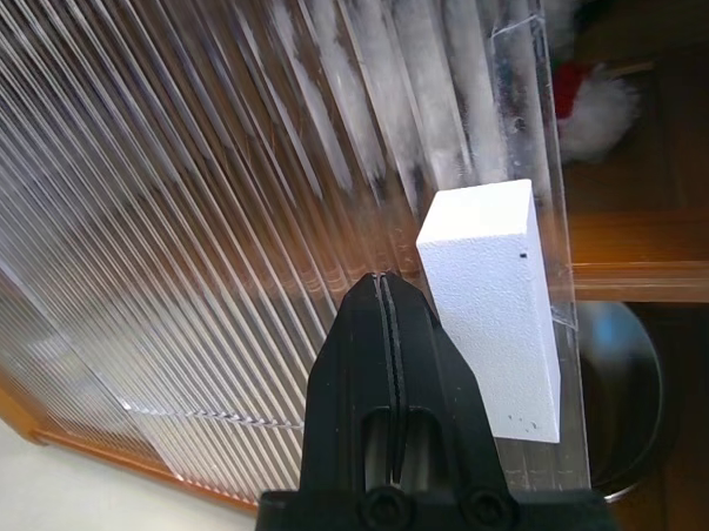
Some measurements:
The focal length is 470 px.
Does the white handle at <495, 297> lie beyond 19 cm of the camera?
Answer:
Nope
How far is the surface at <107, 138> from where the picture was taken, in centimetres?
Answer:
Around 18.7 cm
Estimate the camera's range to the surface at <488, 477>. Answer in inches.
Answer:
Around 2.5 in
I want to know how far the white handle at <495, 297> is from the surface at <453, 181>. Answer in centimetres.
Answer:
Around 3.6 cm
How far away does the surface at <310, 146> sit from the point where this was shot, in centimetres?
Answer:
Around 13.6 cm
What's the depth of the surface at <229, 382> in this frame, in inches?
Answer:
Around 9.9 in
